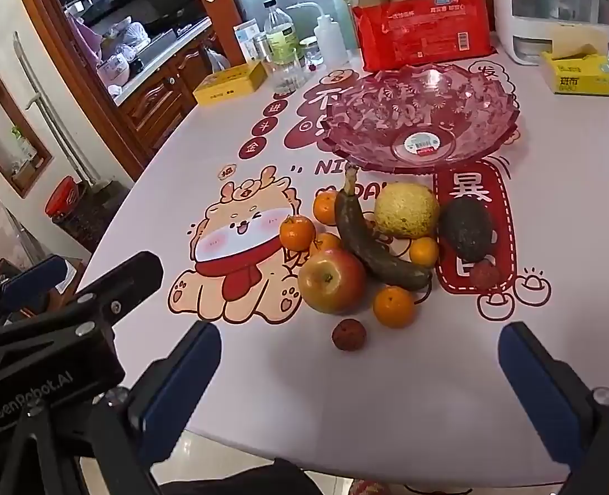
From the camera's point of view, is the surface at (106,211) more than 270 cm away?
no
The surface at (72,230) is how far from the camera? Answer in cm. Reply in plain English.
From the viewpoint of this photo, the surface at (72,230) is 135.3 cm away.
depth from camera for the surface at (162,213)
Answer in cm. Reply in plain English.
The distance from the camera to the surface at (162,213) is 59.6 cm.
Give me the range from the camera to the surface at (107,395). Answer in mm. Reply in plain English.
The surface at (107,395) appears at a camera distance of 76 mm.
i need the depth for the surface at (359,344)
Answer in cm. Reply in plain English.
The distance between the lens and the surface at (359,344) is 32.2 cm.
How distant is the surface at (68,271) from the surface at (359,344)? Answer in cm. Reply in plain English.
The Euclidean distance from the surface at (359,344) to the surface at (68,271) measures 149.4 cm.
